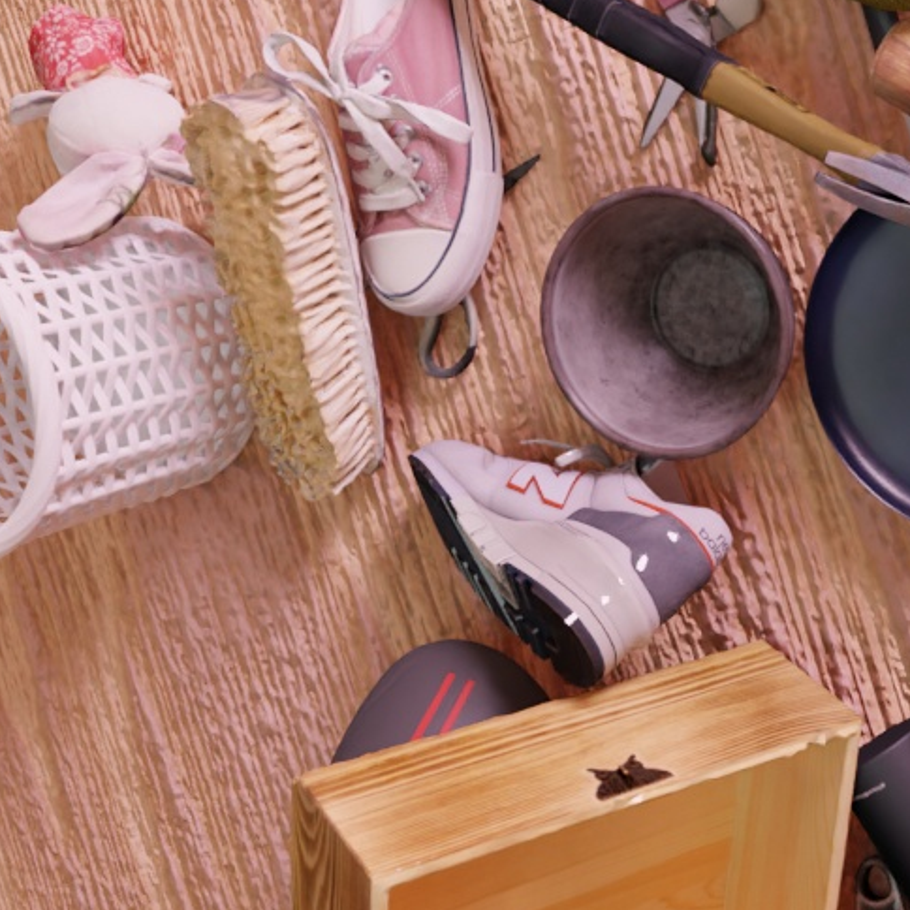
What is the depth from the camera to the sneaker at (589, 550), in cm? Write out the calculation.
Edge pixels: (434, 442), (639, 644)
Actual size parallel to the image plane ≈ 16.1 cm
Size in the image = √((639 − 434)² + (644 − 442)²) = 288 px
Focal length ≈ 1730 px
Depth = focal length × actual size / size in the image = 1730 × 16.1 / 288 = 96.7 cm
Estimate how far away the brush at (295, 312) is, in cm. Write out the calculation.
Edge pixels: (243, 87), (346, 486)
Actual size parallel to the image plane ≈ 23.7 cm
Size in the image = √((346 − 243)² + (486 − 87)²) = 412 px
Depth = focal length × actual size / size in the image = 1730 × 23.7 / 412 = 99.5 cm
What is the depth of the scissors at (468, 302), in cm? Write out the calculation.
Edge pixels: (509, 167), (439, 379)
Actual size parallel to the image plane ≈ 13.2 cm
Size in the image = √((509 − 439)² + (379 − 167)²) = 223 px
Depth = focal length × actual size / size in the image = 1730 × 13.2 / 223 = 102.4 cm
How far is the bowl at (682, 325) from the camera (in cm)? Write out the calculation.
Edge pixels: (667, 187), (667, 460)
Actual size parallel to the image plane ≈ 14.7 cm
Size in the image = 460 − 187 = 273 px
Depth = focal length × actual size / size in the image = 1730 × 14.7 / 273 = 93.2 cm
